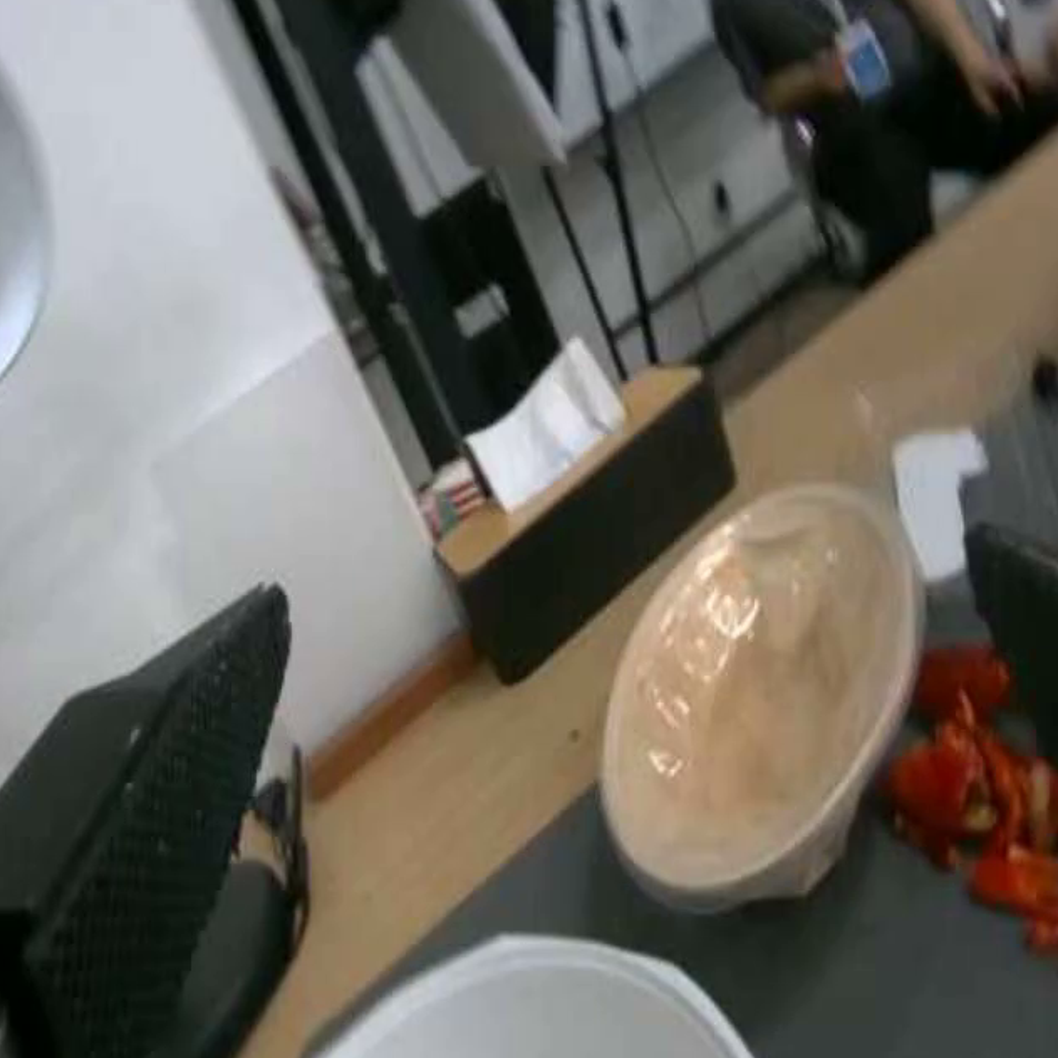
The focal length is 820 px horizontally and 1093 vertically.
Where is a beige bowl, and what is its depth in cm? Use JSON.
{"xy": [763, 705], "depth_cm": 43.4}
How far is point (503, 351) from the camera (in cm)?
270.4
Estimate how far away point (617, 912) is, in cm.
41.8
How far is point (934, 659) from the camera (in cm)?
40.2
